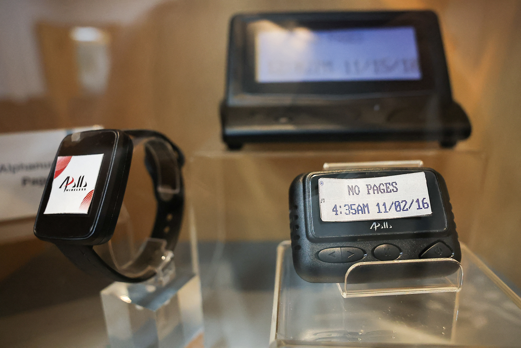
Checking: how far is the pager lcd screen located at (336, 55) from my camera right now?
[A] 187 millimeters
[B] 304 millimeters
[A] 187 millimeters
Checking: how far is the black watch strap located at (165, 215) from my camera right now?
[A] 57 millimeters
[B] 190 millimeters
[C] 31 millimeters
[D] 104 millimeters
[B] 190 millimeters
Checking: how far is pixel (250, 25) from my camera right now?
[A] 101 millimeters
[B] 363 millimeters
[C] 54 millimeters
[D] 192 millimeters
[D] 192 millimeters
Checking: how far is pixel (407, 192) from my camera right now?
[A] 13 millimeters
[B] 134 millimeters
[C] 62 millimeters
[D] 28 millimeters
[B] 134 millimeters
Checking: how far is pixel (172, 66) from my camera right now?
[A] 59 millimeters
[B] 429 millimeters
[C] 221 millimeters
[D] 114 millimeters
[C] 221 millimeters
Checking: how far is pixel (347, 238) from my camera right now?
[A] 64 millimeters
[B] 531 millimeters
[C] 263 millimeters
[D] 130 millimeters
[D] 130 millimeters
